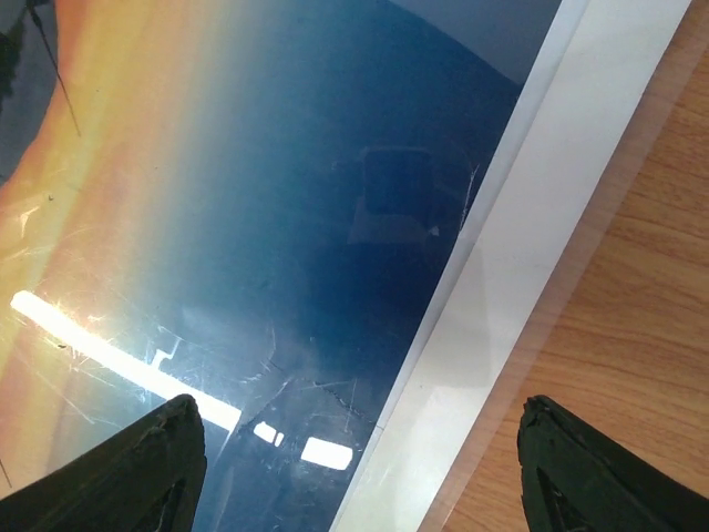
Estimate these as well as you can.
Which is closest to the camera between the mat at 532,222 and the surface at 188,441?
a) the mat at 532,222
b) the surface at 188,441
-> b
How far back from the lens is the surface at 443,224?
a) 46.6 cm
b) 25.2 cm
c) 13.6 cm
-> c
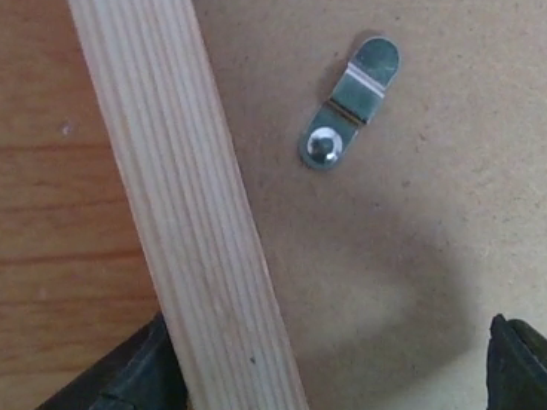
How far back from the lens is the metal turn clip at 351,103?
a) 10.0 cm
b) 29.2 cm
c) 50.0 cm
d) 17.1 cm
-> a
